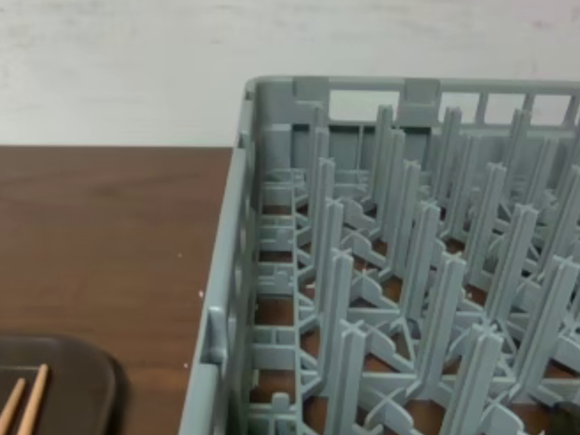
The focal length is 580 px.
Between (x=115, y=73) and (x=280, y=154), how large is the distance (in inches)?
7.52

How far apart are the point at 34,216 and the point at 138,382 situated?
0.728ft

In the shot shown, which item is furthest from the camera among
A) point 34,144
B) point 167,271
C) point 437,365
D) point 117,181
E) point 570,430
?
point 34,144

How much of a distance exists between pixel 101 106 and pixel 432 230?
384 mm

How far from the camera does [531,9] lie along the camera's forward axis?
0.533 metres

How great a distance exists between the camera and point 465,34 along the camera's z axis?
544mm

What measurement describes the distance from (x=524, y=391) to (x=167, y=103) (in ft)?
1.373

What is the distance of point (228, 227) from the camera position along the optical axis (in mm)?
271

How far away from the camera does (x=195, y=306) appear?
37.5 centimetres

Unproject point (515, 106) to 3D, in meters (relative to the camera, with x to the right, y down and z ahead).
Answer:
(0.189, -0.092, 0.501)

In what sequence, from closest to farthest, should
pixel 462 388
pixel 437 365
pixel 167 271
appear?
pixel 462 388 → pixel 437 365 → pixel 167 271

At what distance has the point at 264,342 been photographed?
325mm

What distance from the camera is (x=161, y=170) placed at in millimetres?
550

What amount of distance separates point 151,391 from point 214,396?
142mm

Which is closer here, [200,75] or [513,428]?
[513,428]

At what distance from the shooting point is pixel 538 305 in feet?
0.976

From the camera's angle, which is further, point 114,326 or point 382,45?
point 382,45

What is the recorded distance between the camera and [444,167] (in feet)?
1.553

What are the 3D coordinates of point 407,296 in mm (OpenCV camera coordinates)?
(71, 48, 353)

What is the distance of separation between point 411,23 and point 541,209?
0.210 meters

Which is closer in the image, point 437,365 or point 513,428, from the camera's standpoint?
point 513,428

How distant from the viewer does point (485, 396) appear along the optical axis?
23.7 cm

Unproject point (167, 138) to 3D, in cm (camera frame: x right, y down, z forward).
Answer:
(-12.8, -8.1, 59.2)
